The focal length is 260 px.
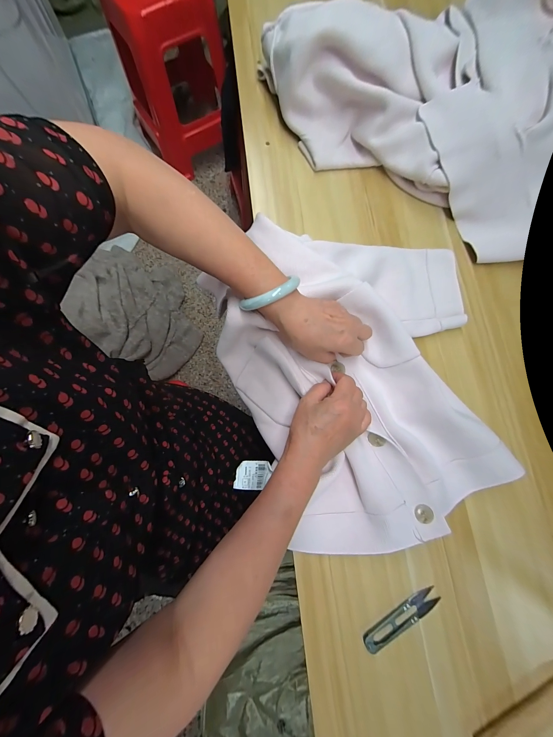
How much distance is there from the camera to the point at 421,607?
0.31 metres

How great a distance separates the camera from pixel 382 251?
0.38 m

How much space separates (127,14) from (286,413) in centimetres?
148.0

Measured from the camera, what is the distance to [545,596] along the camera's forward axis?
31.0 centimetres

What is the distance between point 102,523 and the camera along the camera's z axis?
8.00 inches

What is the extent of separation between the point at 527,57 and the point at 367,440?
24.63 inches

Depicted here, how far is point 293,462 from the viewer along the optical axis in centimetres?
26.6

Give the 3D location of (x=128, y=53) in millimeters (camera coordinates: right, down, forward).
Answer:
(-561, -1190, 974)

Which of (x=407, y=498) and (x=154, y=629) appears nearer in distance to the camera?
(x=154, y=629)

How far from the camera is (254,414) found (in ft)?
1.16

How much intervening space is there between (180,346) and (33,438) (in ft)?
3.20

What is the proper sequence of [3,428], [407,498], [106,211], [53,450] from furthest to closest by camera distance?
1. [407,498]
2. [106,211]
3. [53,450]
4. [3,428]

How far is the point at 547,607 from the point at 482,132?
0.62 m

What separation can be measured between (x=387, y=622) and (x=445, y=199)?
604 mm

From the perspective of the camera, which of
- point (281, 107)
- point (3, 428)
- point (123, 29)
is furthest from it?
point (123, 29)

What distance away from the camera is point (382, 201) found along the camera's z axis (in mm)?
428

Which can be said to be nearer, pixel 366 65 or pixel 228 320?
pixel 228 320

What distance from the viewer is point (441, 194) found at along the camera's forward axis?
41.4cm

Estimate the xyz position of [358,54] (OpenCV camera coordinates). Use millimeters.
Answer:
(119, -454, 373)

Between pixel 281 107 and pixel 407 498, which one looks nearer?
pixel 407 498

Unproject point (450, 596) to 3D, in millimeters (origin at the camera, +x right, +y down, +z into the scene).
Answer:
(212, 277, 313)

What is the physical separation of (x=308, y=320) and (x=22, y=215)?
0.23 meters

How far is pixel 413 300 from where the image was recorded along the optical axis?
375 mm
